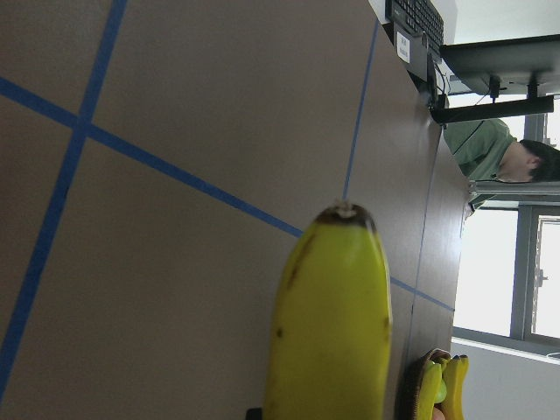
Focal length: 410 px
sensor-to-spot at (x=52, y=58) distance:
26.5 centimetres
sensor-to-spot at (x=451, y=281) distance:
117.2 centimetres
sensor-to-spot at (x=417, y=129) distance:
86.3 centimetres
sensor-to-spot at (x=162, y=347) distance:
34.8 centimetres
